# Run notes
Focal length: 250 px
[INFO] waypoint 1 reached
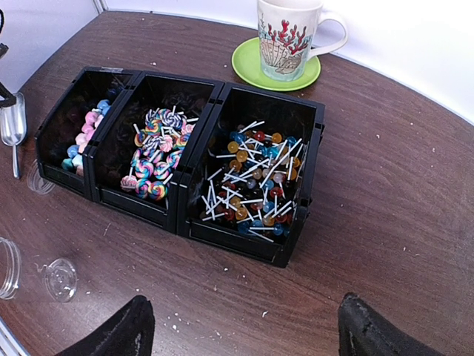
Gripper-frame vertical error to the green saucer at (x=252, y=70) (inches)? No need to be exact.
up by 4 inches
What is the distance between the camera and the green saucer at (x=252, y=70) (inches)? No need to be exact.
around 16 inches
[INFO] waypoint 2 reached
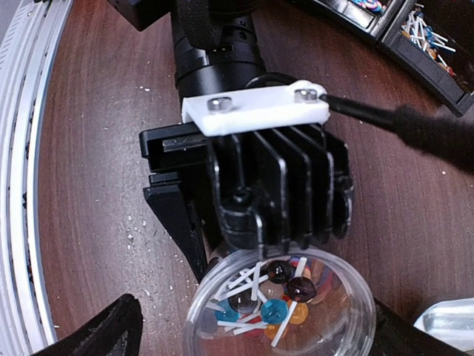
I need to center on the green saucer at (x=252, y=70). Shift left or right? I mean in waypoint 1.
right
